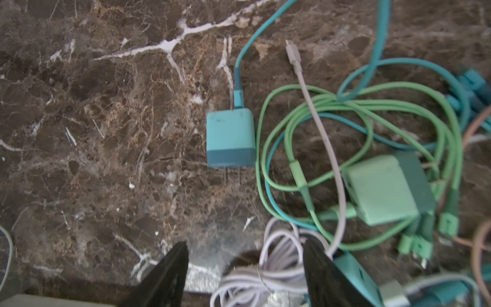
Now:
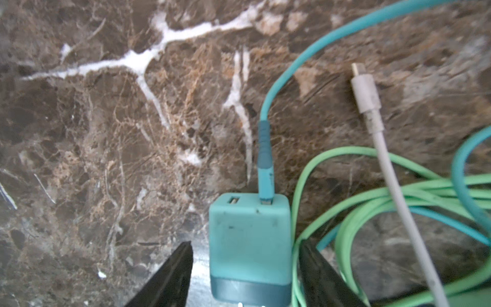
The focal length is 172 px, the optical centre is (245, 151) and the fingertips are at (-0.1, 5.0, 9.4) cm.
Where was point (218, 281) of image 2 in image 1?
[212, 153]
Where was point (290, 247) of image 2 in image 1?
[250, 130]
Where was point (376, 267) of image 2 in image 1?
[306, 157]
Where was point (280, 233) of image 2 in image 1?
[245, 119]
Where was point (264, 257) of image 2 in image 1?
[237, 134]
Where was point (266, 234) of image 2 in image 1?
[237, 121]
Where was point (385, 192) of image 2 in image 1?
[304, 104]
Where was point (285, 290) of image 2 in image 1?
[251, 152]
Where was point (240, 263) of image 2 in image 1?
[224, 139]
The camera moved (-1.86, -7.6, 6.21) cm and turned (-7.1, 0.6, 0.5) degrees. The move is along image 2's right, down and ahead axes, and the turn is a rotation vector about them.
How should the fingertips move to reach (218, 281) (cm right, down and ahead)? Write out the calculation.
Same point in image 1: (212, 153)
Lens distortion: small
With the camera's turn undone = (212, 153) rotated by (7.1, -0.6, -0.5) degrees = (210, 132)
Disparity in y = 132 - 281 = -149 px
Pixels from centre = 132 - 151 = -19 px
Depth = (focal length * move down - pixels from centre * move ahead) / disparity = (172 * (-7.6) - (-19) * 6.21) / (-149) = (-1307.2 - (-117.99)) / (-149) = -1189.21 / (-149) = 8.0 cm
Right of the camera ~ -1.2 cm
Down from the camera ~ 5.6 cm
Offset = (right, down, depth) - fingertips = (-1.2, 5.6, 8.0) - (-0.1, 5.0, 9.4) = (-1.1, 0.6, -1.4) cm
Between the fingers? yes
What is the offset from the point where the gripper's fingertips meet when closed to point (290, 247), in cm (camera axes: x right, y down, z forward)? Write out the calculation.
Same point in image 1: (250, 130)
Lens distortion: small
With the camera's turn undone = (250, 130) rotated by (7.1, -0.6, -0.5) degrees = (248, 108)
Disparity in y = 108 - 247 = -139 px
Pixels from centre = 108 - 151 = -43 px
Depth = (focal length * move down - pixels from centre * move ahead) / disparity = (172 * (-7.6) - (-43) * 6.21) / (-139) = (-1307.2 - (-267.03)) / (-139) = -1040.17 / (-139) = 7.5 cm
Right of the camera ~ 2.0 cm
Down from the camera ~ 3.9 cm
Offset = (right, down, depth) - fingertips = (2.0, 3.9, 7.5) - (-0.1, 5.0, 9.4) = (2.1, -1.1, -1.9) cm
Between the fingers? no
